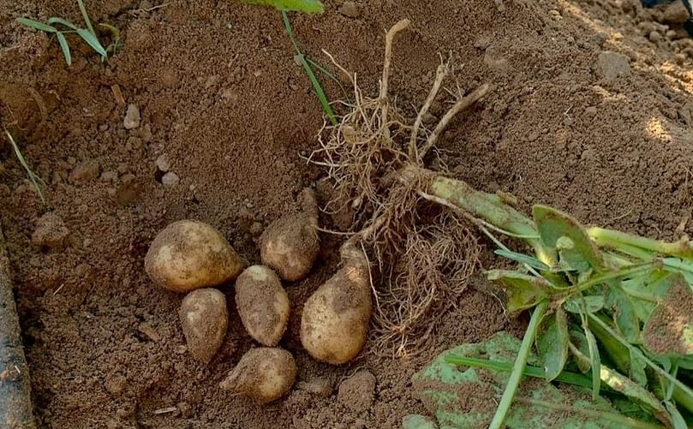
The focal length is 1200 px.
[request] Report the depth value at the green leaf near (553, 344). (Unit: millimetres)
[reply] 829 mm.
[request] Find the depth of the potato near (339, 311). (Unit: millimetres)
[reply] 874 mm.
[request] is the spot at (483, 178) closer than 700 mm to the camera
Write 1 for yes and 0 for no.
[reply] 0
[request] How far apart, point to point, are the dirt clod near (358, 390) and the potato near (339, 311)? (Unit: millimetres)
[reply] 59 mm.
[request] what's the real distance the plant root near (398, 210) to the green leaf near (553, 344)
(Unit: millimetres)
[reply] 166 mm.
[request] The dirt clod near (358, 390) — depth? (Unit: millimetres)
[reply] 864 mm.
